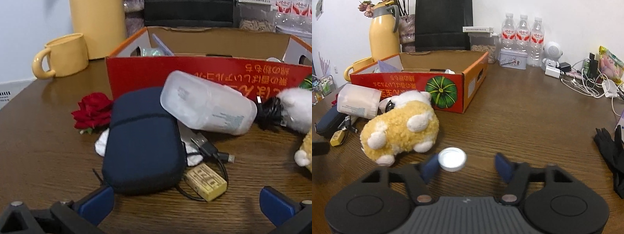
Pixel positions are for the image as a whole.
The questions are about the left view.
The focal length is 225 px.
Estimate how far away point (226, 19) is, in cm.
56.5
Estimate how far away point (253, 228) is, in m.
0.160
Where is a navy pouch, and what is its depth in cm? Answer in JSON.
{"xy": [143, 143], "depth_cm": 19.1}
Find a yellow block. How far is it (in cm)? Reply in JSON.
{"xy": [207, 180], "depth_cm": 18.4}
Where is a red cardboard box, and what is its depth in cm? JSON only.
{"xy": [217, 74], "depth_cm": 27.2}
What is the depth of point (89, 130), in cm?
25.7
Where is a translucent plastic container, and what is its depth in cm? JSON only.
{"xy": [208, 110], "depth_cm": 19.5}
